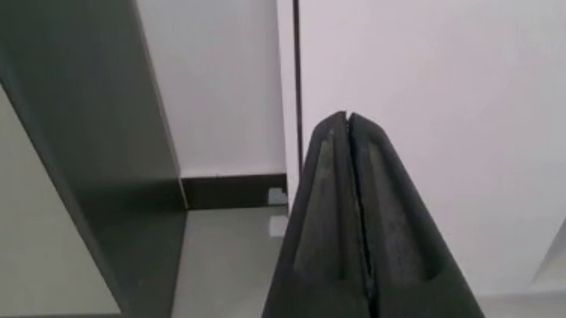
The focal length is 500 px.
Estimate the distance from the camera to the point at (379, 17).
29.9 cm.
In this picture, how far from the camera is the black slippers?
Not in frame.
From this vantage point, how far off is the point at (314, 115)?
34.8 cm.
